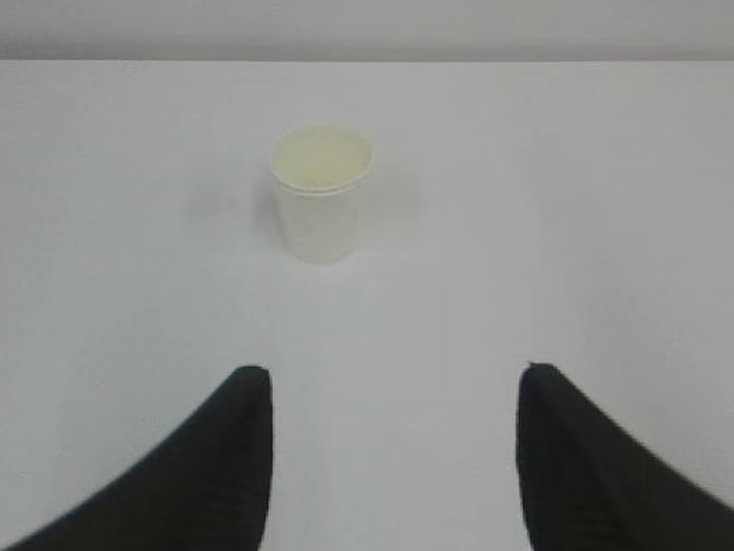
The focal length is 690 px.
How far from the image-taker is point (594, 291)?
1.734ft

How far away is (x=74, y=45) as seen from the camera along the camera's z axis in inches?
27.24

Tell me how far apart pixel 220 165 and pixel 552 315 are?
11.88 inches

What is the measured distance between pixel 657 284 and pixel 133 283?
1.303 feet

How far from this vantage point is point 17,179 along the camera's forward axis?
1.843 ft

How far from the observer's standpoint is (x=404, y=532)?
1.324 ft

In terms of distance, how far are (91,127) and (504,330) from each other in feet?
1.299

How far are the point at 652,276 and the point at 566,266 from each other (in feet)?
0.220

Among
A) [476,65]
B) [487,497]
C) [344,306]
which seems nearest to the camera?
[487,497]

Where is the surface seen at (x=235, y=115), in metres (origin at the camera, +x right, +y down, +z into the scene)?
(-0.122, -0.148, 0.633)

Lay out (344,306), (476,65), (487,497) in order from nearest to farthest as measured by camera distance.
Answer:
(487,497), (344,306), (476,65)

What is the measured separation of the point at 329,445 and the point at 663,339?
0.256 meters

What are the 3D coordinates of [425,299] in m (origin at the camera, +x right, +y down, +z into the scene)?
(0.044, 0.018, 0.513)

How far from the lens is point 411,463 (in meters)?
0.430

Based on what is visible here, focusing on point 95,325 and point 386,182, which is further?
point 386,182

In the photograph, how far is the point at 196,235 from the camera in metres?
0.537

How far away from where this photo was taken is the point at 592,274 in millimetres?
540

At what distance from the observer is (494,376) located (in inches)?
18.67

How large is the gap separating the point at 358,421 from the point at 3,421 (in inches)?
8.46

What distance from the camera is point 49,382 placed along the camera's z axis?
0.450 meters

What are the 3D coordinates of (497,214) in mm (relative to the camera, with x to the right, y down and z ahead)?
(110, -51, 575)

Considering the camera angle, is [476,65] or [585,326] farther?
[476,65]

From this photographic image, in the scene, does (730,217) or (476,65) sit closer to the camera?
(730,217)
